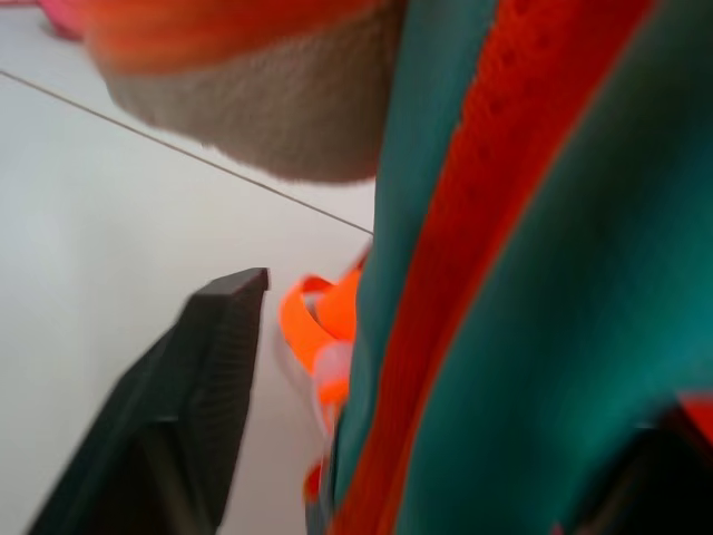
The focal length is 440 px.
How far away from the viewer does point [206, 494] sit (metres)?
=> 0.066 meters.
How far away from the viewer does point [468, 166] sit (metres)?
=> 0.059 meters.
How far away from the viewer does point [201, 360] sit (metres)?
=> 0.064 meters.
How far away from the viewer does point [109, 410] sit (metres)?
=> 0.062 meters.
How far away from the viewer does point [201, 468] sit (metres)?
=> 0.064 meters.
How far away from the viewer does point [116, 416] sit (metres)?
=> 0.060 meters.
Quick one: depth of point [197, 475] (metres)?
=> Roughly 0.063 meters from the viewpoint.
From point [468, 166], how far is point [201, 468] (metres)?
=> I'd say 0.057 meters.
